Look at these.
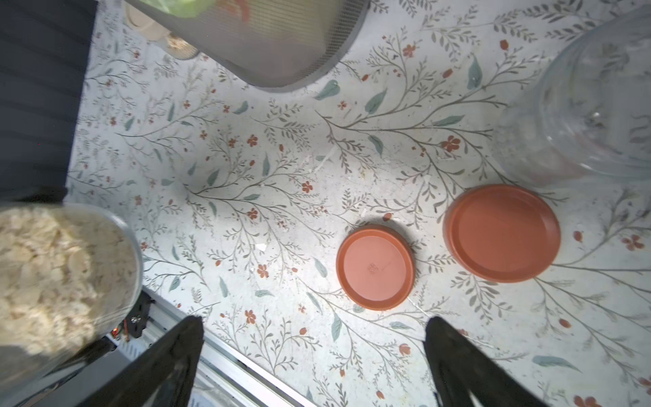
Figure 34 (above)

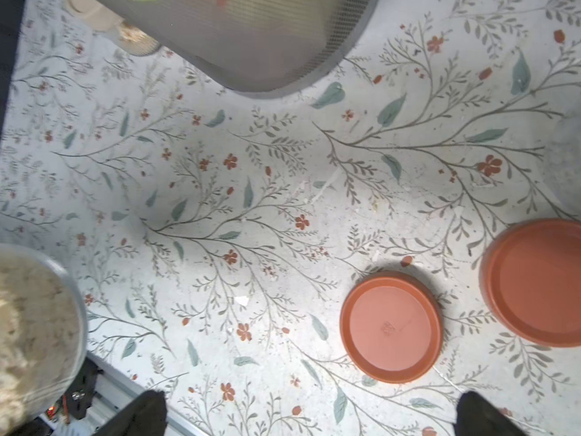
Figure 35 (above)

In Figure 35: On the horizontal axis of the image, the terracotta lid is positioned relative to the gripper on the right.
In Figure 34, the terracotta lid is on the right.
